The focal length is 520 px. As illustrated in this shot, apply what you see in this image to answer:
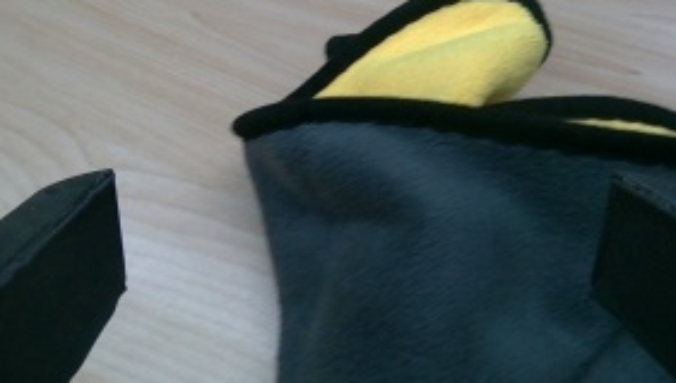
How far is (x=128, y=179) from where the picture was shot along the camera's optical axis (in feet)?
0.752

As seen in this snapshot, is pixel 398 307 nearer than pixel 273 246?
Yes

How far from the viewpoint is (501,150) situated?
0.157 m

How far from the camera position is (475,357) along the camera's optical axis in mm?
146

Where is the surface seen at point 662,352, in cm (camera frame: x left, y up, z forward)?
(-4.6, -2.3, 7.9)

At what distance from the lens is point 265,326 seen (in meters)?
0.195

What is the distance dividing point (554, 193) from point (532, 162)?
1.1cm

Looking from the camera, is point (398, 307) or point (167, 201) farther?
point (167, 201)

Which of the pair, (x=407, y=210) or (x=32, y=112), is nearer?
(x=407, y=210)

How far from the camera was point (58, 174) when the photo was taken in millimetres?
230

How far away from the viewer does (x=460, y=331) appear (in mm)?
147

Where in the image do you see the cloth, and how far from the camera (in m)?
(441, 266), 0.148 m

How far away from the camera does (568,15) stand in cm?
28.8

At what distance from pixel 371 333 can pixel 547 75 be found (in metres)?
0.178

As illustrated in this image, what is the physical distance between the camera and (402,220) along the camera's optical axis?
152 mm

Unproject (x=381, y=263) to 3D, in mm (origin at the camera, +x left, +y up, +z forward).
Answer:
(-12, -20, 152)

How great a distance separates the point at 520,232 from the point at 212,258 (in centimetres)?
11.6

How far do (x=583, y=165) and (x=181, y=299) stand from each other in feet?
0.481
